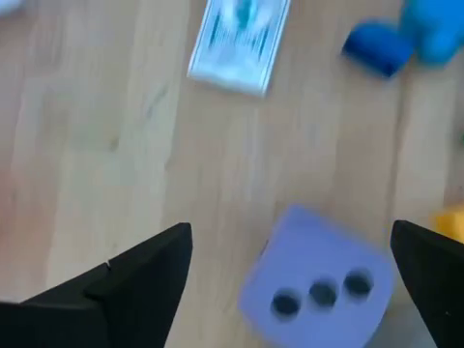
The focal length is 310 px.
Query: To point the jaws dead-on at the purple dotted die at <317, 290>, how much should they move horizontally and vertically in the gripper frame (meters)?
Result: right by 0.023 m, down by 0.068 m
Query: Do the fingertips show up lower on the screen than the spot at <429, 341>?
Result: no
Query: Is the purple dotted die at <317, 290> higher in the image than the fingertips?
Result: no
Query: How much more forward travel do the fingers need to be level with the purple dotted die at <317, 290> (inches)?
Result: 2.0 in
